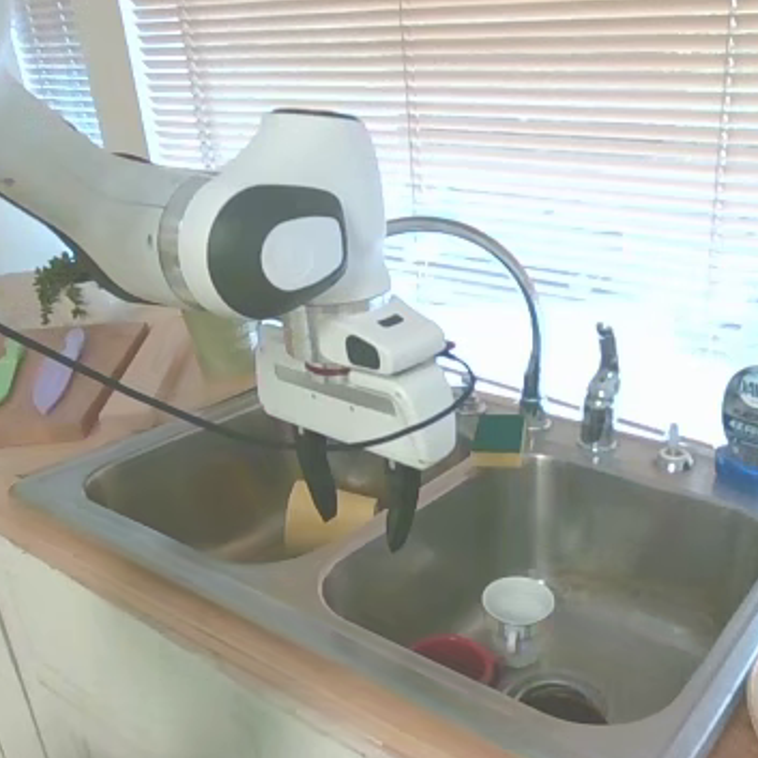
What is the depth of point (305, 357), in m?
0.63
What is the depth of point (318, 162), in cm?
55.9
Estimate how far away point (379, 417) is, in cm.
64.6
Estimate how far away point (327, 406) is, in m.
0.68
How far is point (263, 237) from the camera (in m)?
0.51
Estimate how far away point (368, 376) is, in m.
0.62
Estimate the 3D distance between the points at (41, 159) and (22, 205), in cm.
3.1
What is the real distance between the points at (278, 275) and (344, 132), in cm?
12.1
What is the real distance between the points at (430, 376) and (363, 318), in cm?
6.5
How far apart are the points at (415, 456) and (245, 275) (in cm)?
18.9
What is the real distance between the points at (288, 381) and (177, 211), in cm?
20.6
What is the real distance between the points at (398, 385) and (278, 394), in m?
0.16
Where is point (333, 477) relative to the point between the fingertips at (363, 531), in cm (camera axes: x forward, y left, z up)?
0.9, 2.9, 4.8
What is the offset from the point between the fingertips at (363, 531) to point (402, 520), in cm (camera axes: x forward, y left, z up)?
-4.4, -4.0, 1.4
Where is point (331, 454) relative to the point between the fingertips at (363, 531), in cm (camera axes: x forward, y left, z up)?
-0.1, 2.9, 6.9
